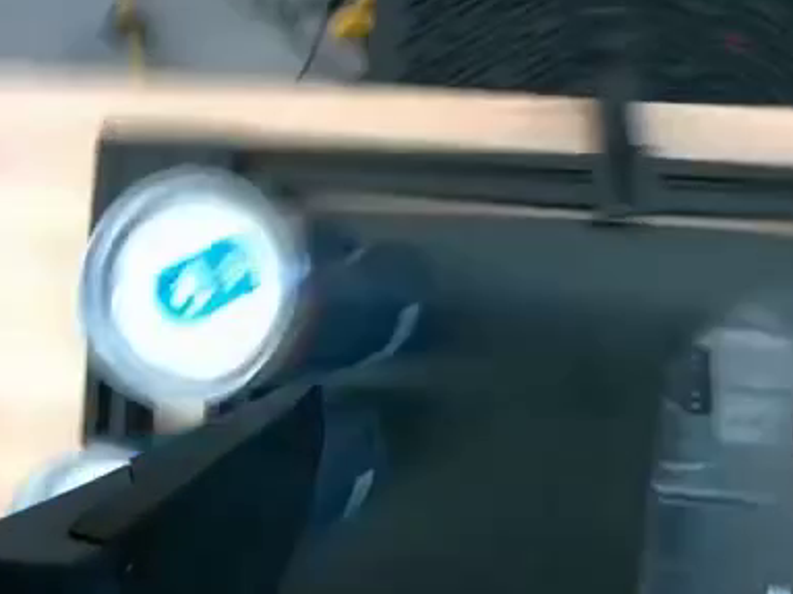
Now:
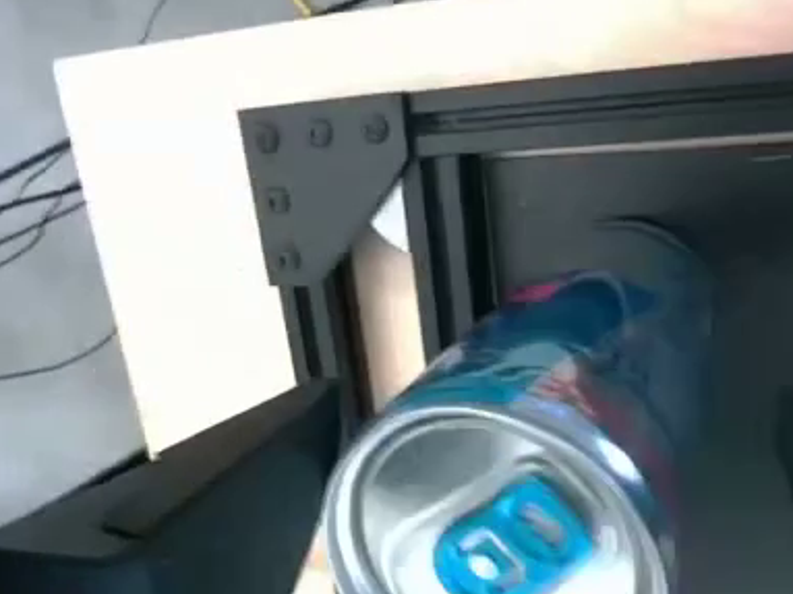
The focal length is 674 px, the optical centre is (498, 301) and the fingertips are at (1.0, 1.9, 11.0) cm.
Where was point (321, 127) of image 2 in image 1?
[164, 157]
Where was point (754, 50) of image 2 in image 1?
[476, 148]
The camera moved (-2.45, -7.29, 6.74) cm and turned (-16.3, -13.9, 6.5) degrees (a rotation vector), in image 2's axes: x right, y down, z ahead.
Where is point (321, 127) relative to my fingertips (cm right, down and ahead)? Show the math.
Same point in image 1: (164, 157)
Lens distortion: small
With the camera's turn undone = (164, 157) rotated by (16.3, 13.9, -6.5) degrees = (304, -7)
Shift in y = -7 − 127 = -134 px
Pixels from centre = -7 − 301 = -308 px
Depth = (focal length × move down − pixels from centre × move ahead) ÷ shift = (674 × (-7.29) − (-308) × 6.74) ÷ (-134) = (-4913.46 − (-2075.92)) ÷ (-134) = -2837.54 ÷ (-134) = 21.2 cm
Right of the camera = (x − centre x) × depth ÷ focal length = (321 − 498) × 21.2 ÷ 674 = -5.6 cm
Down from the camera = (y − centre y) × depth ÷ focal length = (127 − 301) × 21.2 ÷ 674 = -5.5 cm
Offset = (right, down, depth) − fingertips = (-5.6, -5.5, 21.2) − (1.0, 1.9, 11.0) = (-6.6, -7.4, 10.2) cm
Between the fingers? no
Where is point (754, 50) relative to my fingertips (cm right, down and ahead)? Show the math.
Same point in image 1: (476, 148)
Lens distortion: small
With the camera's turn undone = (476, 148) rotated by (16.3, 13.9, -6.5) degrees = (618, -86)
Shift in x = 618 − 754 = -136 px
Pixels from centre = 618 − 498 = 120 px
Depth = (focal length × move right − pixels from centre × move ahead) ÷ shift = (674 × (-2.45) − 120 × 6.74) ÷ (-136) = (-1651.3 − 808.8) ÷ (-136) = -2460.1 ÷ (-136) = 18.1 cm
Right of the camera = (x − centre x) × depth ÷ focal length = (754 − 498) × 18.1 ÷ 674 = 6.9 cm
Down from the camera = (y − centre y) × depth ÷ focal length = (50 − 301) × 18.1 ÷ 674 = -6.7 cm
Offset = (right, down, depth) − fingertips = (6.9, -6.7, 18.1) − (1.0, 1.9, 11.0) = (5.9, -8.6, 7.1) cm
Between the fingers? no
